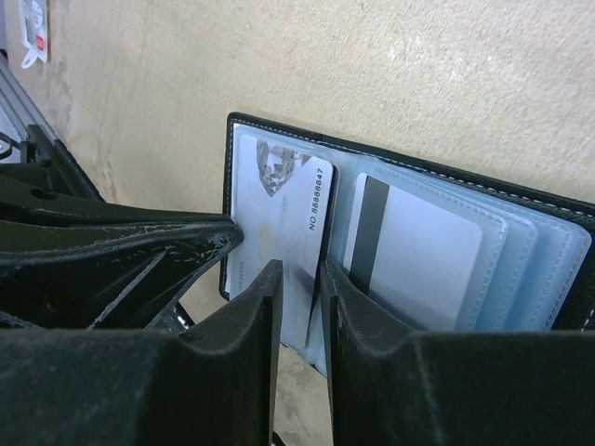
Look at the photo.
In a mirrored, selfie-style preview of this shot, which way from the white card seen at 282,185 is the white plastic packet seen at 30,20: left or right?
right

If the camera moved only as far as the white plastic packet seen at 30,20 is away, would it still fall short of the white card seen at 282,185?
no

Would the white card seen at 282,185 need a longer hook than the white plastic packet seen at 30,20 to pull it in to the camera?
no

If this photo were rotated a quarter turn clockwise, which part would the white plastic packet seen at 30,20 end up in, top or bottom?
top

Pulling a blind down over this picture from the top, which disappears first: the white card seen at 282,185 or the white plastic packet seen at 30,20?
the white plastic packet

